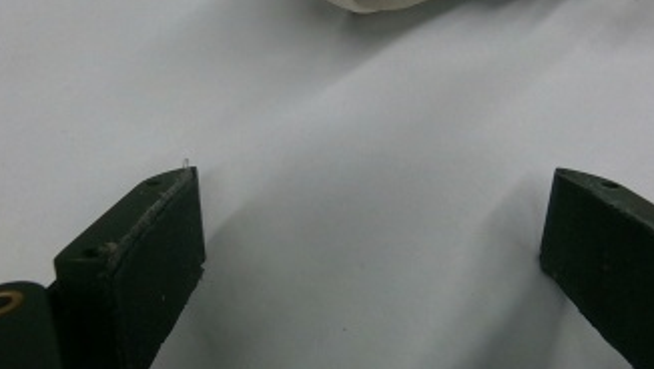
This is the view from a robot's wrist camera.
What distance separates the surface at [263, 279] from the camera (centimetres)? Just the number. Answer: 11.1
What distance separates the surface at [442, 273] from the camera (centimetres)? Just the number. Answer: 10.9
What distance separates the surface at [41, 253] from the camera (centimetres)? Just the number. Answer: 11.4
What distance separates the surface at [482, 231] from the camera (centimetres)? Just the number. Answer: 11.3
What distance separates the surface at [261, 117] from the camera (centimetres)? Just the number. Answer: 13.0
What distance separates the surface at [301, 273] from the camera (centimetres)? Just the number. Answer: 11.1
